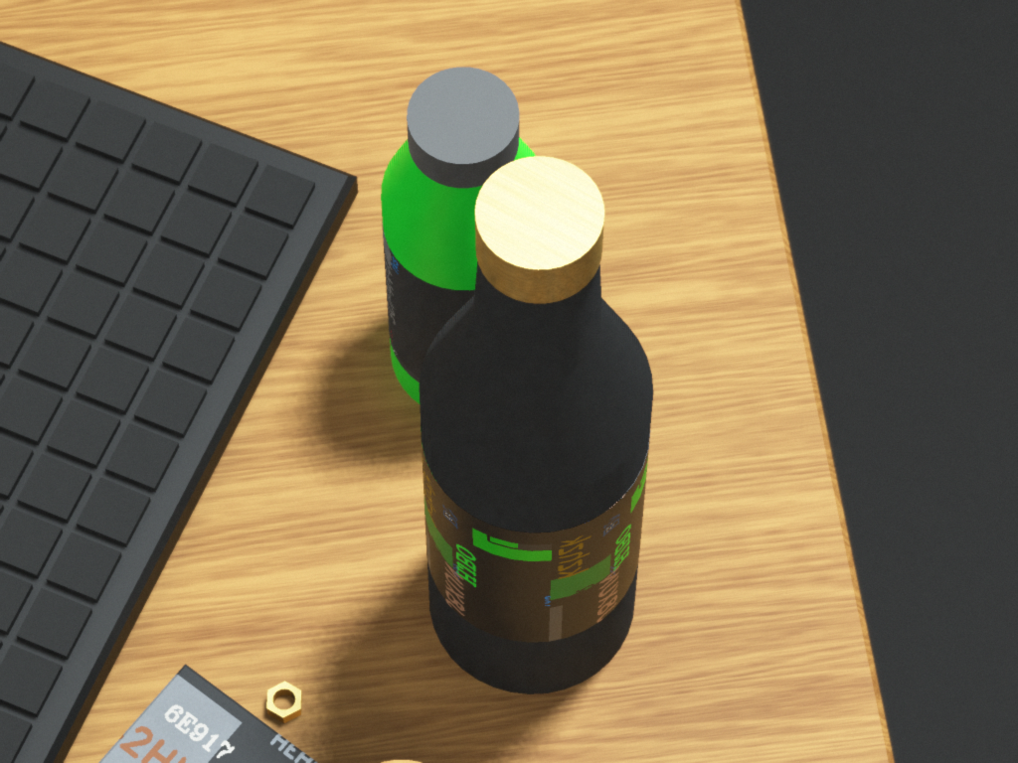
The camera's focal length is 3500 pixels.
Input: In this photo, does the nut at (278,692) lie less than 57 cm from the point the shot was taken from? Reply YES or NO.
Output: NO
Input: Which has the lower depth value, the spot at (870,113) or the spot at (369,58)?
Output: spot at (369,58)
Input: which of the bottle at (535,443) and the spot at (497,732) does the camera see from farther away
Output: spot at (497,732)
Input: How far apart, point to point, are the bottle at (535,443) and the nut at (278,692), in cm?
Output: 16.9
Input: how far is it the spot at (497,732) to the spot at (870,113)
Use cm.
Output: 103.1
